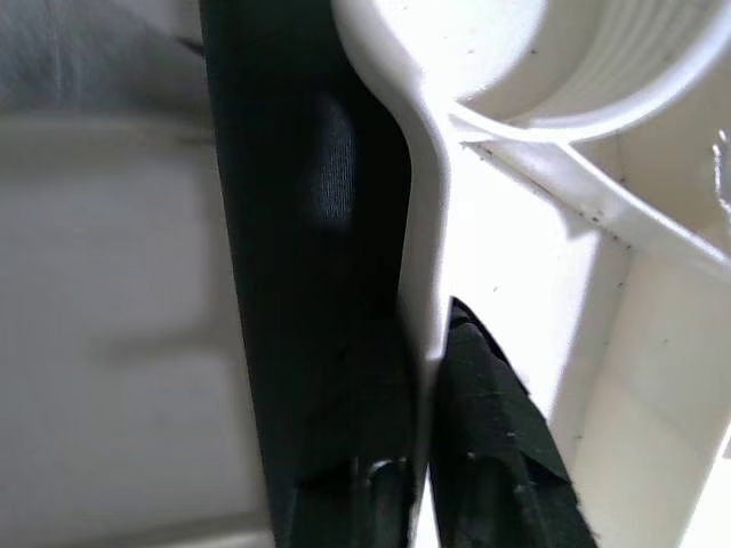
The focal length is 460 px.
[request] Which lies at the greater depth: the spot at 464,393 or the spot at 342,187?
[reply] Out of the spot at 464,393 and the spot at 342,187, the one further from the camera is the spot at 342,187.
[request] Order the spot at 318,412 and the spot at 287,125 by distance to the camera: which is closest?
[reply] Of the spot at 318,412 and the spot at 287,125, nearest the camera position is the spot at 318,412.
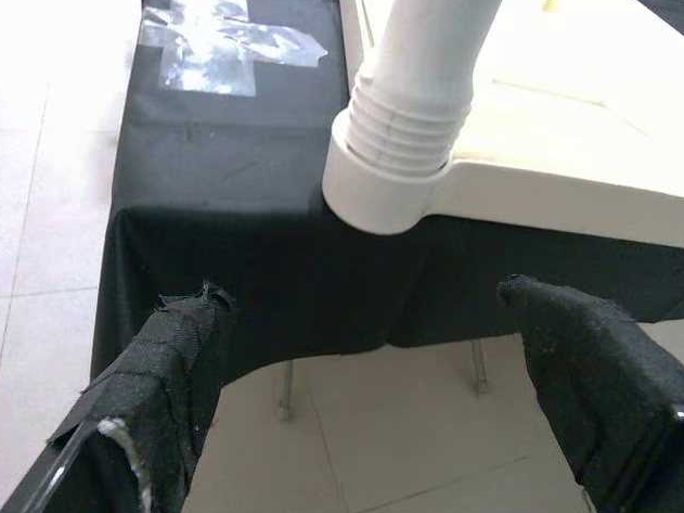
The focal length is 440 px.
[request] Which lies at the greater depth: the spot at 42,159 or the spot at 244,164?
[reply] Out of the spot at 42,159 and the spot at 244,164, the one further from the camera is the spot at 42,159.
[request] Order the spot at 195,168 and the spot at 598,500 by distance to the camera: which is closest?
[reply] Of the spot at 195,168 and the spot at 598,500, nearest the camera position is the spot at 598,500.
